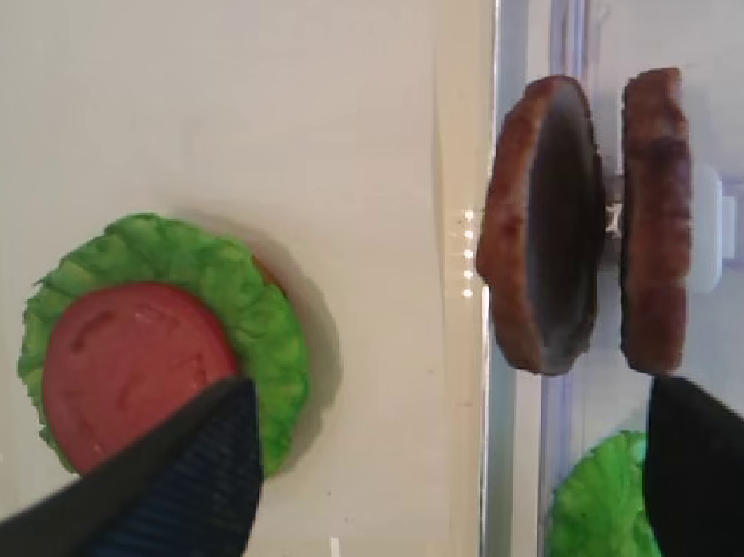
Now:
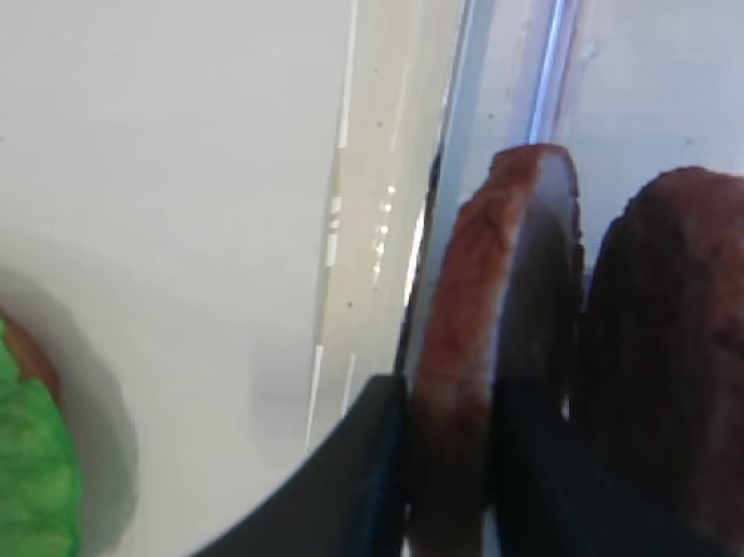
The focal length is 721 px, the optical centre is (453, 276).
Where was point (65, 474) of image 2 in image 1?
[296, 343]
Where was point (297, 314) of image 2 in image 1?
[425, 232]
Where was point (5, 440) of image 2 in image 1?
[260, 324]
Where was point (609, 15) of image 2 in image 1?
out of view
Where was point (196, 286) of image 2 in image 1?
[360, 223]
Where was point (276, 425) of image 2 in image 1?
[422, 311]
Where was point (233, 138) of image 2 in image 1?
[370, 121]
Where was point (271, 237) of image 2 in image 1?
[402, 183]
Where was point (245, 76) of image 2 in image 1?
[373, 79]
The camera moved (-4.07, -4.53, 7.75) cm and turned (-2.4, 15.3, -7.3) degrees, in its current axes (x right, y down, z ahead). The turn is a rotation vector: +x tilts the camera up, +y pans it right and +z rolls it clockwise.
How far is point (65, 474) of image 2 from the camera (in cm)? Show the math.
Same point in image 1: (296, 343)
Lens distortion: small
Corrected for the turn = (296, 343) rotated by (2.4, -15.3, 7.3) degrees = (71, 282)
Disparity in y = 282 - 474 = -192 px
Pixels from centre = 282 - 276 = 6 px
Depth = (focal length * move down - pixels from centre * move ahead) / disparity = (721 * (-4.53) - 6 * 7.75) / (-192) = (-3266.13 - 46.5) / (-192) = -3312.63 / (-192) = 17.3 cm
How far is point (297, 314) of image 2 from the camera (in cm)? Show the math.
Same point in image 1: (425, 232)
Lens distortion: small
Corrected for the turn = (425, 232) rotated by (2.4, -15.3, 7.3) degrees = (234, 183)
Disparity in y = 183 - 314 = -131 px
Pixels from centre = 183 - 276 = -93 px
Depth = (focal length * move down - pixels from centre * move ahead) / disparity = (721 * (-4.53) - (-93) * 7.75) / (-131) = (-3266.13 - (-720.75)) / (-131) = -2545.38 / (-131) = 19.4 cm
